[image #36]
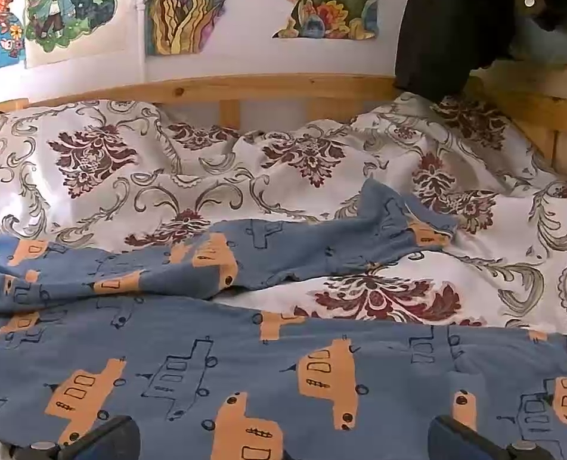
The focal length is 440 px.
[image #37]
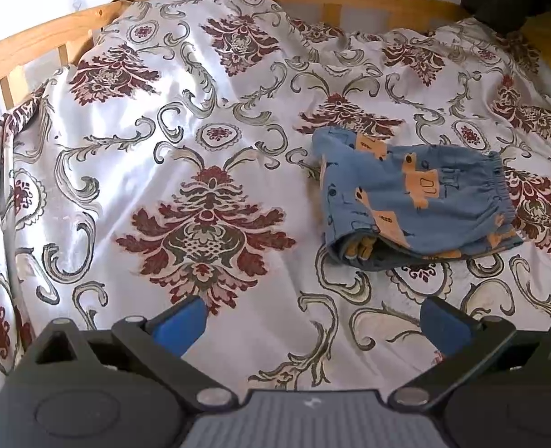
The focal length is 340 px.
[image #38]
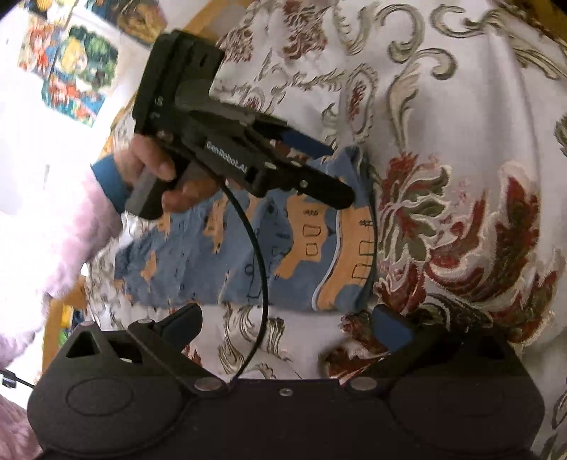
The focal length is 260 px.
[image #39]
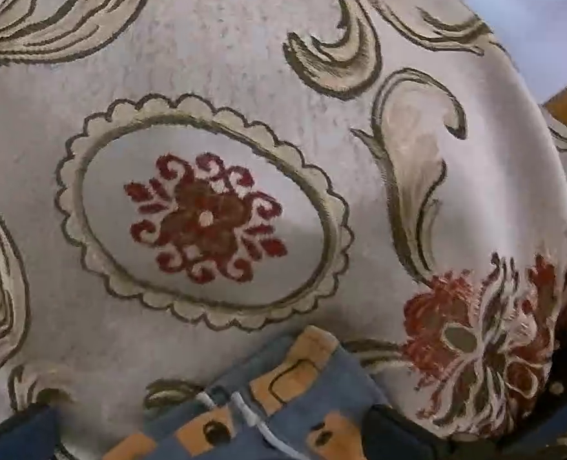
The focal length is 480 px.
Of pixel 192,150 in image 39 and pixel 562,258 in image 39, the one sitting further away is pixel 562,258 in image 39.
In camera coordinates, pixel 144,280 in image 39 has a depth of 6 inches.
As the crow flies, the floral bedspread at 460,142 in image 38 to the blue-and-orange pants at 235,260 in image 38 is 11 inches.
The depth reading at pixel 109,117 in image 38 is 38 inches.
